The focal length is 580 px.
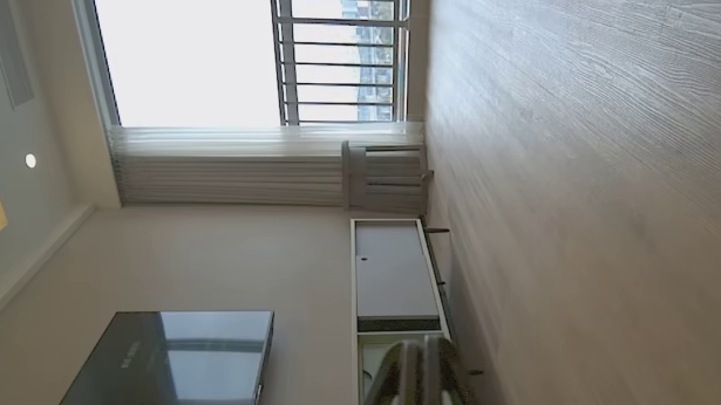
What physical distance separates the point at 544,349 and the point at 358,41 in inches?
120.33

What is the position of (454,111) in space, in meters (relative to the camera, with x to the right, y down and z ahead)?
(0.451, -0.427, 2.794)

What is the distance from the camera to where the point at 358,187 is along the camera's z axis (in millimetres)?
3838

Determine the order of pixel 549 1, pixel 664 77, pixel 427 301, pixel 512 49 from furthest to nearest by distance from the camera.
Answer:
pixel 427 301 → pixel 512 49 → pixel 549 1 → pixel 664 77

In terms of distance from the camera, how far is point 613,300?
1064 mm

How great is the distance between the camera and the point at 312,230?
3759 millimetres

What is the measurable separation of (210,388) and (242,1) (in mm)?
2847

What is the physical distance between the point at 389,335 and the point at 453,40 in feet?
4.974

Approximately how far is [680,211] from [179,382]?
6.703ft

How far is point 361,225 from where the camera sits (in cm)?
283.7

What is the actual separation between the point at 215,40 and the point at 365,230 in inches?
88.22

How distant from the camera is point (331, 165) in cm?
399.7

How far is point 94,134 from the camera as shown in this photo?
166.15 inches

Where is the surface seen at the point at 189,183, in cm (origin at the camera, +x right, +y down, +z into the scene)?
(-118.6, -12.1, 422.7)

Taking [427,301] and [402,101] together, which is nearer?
[427,301]

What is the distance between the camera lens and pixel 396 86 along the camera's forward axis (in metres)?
4.016

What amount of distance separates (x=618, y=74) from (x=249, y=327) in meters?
2.033

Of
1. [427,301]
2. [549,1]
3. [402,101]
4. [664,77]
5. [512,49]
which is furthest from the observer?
[402,101]

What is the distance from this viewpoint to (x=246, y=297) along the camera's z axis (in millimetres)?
3086

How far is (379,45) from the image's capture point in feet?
13.405

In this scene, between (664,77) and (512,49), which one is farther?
(512,49)

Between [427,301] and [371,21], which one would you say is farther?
[371,21]

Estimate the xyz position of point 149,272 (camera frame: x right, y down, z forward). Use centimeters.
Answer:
(-119.1, 40.6, 339.8)
